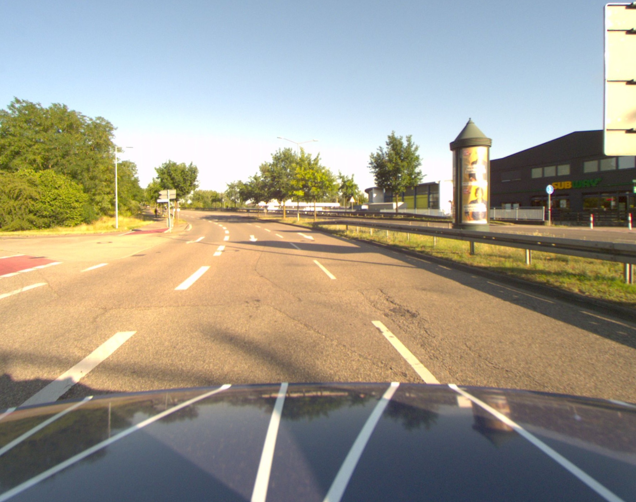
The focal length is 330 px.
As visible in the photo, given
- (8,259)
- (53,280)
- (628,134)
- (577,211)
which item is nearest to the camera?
(628,134)

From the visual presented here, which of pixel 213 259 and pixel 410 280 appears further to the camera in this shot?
pixel 213 259

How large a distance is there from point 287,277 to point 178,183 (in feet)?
110

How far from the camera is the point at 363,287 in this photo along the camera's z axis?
735 centimetres

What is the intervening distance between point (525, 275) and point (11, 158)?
50.2 m

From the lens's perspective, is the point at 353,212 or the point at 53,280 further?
the point at 353,212

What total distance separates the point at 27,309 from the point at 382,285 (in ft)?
23.1

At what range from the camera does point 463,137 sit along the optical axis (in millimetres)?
15152

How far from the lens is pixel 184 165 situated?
132 feet

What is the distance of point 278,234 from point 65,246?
12.5m

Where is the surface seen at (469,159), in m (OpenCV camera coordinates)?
(6.65, -4.14, 14.98)

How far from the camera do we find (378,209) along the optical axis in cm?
4766

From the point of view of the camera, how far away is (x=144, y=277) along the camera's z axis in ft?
28.2

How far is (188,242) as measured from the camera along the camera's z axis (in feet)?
57.9

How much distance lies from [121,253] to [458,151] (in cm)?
1556

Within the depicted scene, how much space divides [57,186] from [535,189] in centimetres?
4700

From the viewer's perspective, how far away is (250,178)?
184ft

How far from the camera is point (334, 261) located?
10948 millimetres

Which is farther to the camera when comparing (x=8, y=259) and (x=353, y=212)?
(x=353, y=212)

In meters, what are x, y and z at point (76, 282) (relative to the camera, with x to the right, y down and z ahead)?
(-6.20, 0.81, 7.86)

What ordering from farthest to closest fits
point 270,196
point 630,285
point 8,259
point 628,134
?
point 270,196 > point 8,259 > point 628,134 > point 630,285

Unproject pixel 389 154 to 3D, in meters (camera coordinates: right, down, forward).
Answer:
(7.73, -10.74, 36.43)

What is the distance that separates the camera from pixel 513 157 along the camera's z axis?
3701 cm
